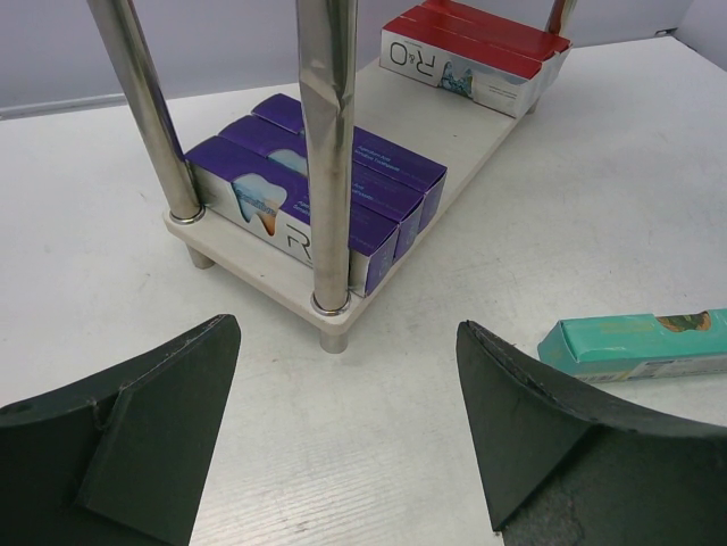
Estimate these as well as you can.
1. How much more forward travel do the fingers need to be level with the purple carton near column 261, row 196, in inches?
Around 7.1 in forward.
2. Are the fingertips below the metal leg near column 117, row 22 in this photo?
Yes.
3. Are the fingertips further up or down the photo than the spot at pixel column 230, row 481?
In the photo, the fingertips appear further up.
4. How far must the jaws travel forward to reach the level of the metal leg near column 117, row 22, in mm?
Roughly 193 mm ahead of the tips.
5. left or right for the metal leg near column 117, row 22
I'm going with left.
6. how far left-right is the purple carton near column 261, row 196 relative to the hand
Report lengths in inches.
Best guess: 2.9 in left.
